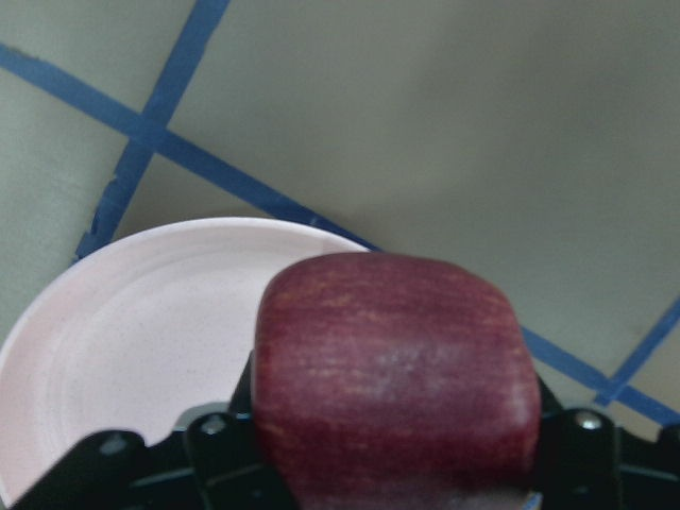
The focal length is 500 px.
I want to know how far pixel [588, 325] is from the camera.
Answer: roughly 23.0 centimeters
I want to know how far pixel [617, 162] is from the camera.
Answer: roughly 20.7 centimeters
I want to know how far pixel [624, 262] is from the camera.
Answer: roughly 22.2 centimeters
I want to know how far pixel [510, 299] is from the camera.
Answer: roughly 22.3 centimeters
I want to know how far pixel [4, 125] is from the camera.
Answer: roughly 18.3 centimeters
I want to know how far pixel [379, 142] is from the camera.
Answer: roughly 19.7 centimeters
